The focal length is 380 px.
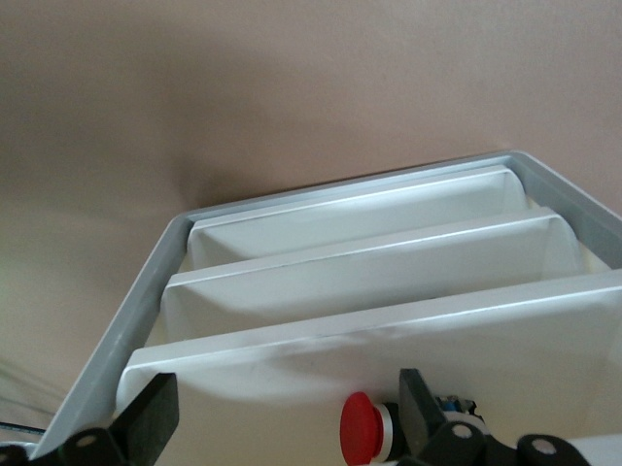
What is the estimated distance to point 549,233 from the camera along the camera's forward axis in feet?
0.732

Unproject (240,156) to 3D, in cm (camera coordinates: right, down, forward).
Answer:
(-5.8, -6.3, 29.5)

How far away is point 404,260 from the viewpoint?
238 millimetres

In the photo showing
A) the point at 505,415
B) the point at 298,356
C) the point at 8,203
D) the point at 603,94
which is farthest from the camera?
the point at 8,203

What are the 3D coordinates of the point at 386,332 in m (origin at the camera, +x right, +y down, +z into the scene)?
(0.034, 0.045, 0.177)

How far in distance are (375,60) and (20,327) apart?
43.7 cm

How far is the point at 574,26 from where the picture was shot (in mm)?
248

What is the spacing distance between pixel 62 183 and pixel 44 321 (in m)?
0.176

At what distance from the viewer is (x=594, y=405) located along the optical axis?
0.206 meters

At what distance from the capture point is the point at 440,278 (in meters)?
0.245

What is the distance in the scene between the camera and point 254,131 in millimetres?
284

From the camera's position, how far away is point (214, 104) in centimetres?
27.2

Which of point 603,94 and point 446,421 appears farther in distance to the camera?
point 603,94

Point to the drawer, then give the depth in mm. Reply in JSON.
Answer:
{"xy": [389, 335], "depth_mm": 178}

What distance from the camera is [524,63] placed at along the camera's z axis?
0.851 ft

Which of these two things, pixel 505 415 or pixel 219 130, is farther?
pixel 219 130

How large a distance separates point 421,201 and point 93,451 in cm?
25.2

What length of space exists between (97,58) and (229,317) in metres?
0.198
